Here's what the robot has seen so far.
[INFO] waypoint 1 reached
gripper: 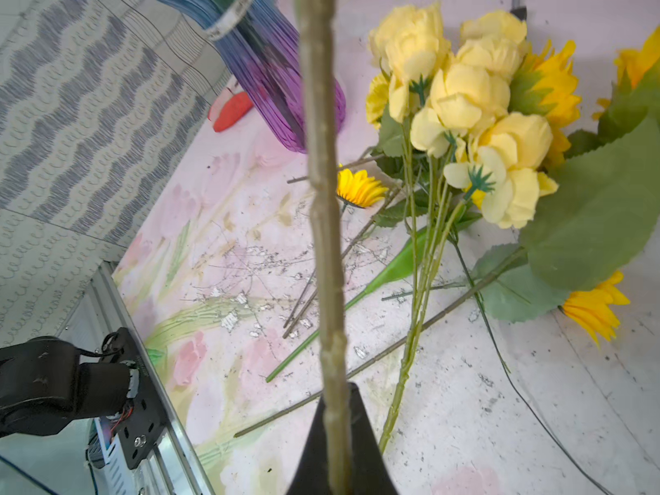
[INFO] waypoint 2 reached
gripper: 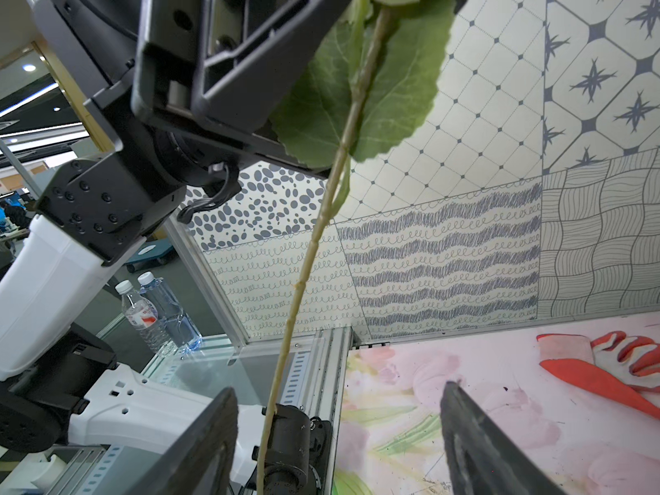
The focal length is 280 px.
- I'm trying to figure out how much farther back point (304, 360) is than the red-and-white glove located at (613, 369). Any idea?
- By about 9.0 inches.
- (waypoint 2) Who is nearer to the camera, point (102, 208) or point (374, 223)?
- Point (102, 208) is closest.
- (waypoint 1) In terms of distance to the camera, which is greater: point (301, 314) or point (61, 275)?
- Point (61, 275), it's more distant.
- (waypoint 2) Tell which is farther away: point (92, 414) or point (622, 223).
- Point (622, 223) is further away.
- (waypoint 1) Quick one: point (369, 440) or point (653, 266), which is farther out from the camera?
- Point (653, 266) is the farther one.
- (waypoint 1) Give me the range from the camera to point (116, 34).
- Looks like 18.8 inches.
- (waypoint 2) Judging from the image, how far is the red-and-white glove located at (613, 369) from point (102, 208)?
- About 24.7 inches.
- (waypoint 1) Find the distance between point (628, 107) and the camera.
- It's 6.6 inches away.
